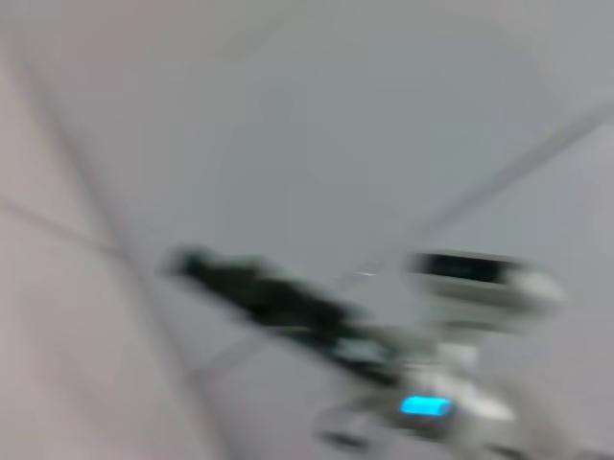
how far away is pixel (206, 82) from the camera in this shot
30.6 inches
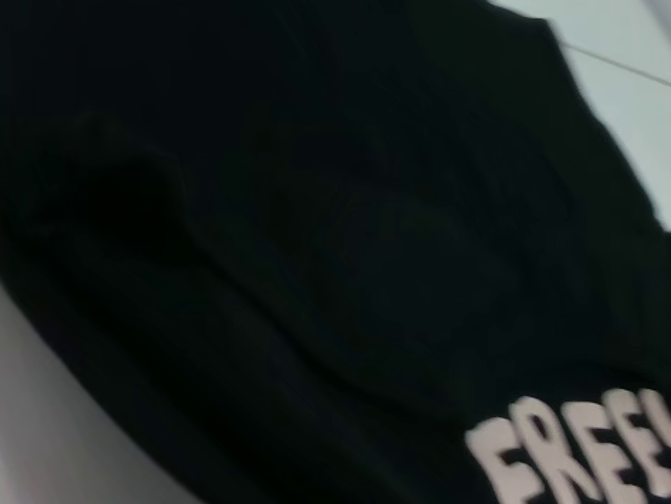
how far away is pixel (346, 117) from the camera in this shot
15.5 inches
